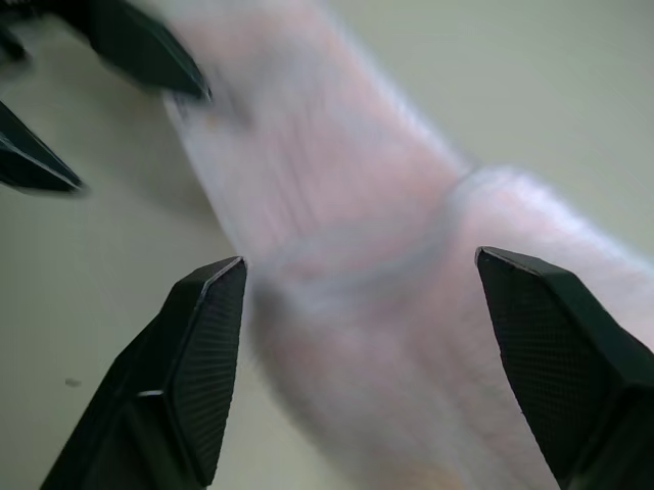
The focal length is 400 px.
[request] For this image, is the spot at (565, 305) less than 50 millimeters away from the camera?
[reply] No.
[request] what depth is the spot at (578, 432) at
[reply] Its depth is about 6.4 centimeters.
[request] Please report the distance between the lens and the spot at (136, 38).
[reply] Looks like 14.4 centimeters.
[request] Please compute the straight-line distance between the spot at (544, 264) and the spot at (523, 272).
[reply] They're about 0.5 centimeters apart.
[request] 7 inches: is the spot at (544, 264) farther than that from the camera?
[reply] No.
